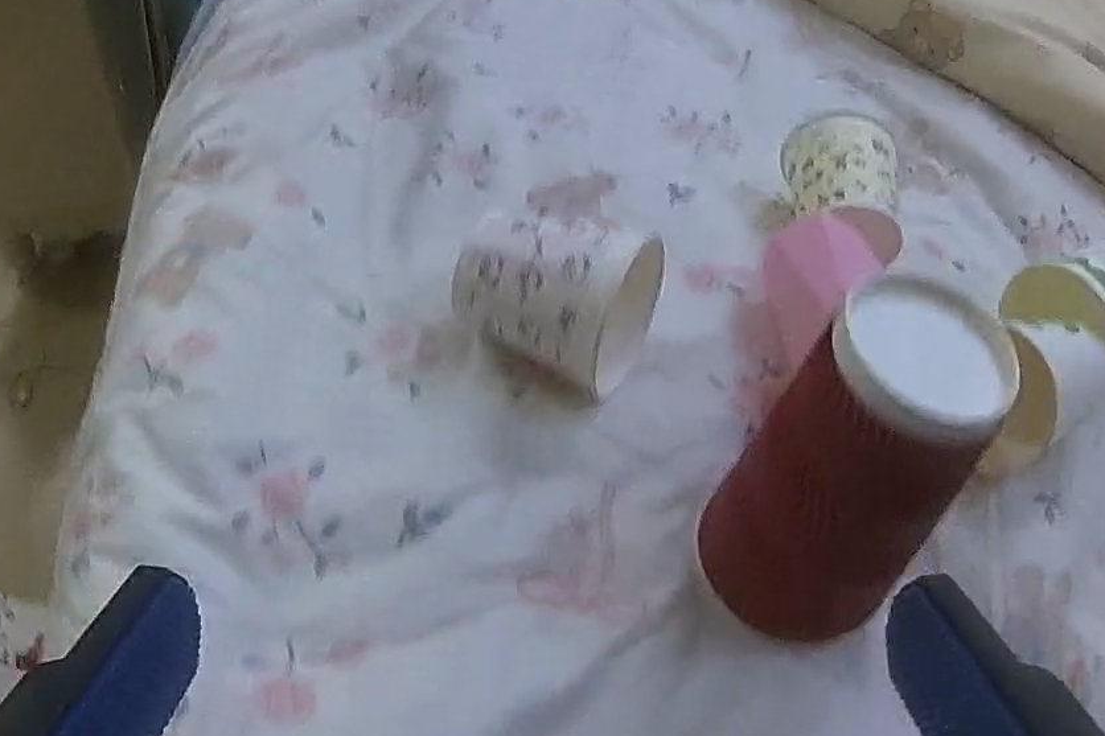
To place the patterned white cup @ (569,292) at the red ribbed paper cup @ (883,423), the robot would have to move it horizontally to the right in the image.
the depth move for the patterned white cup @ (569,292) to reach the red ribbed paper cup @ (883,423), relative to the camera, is closer
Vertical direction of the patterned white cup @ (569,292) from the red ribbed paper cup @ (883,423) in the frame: up
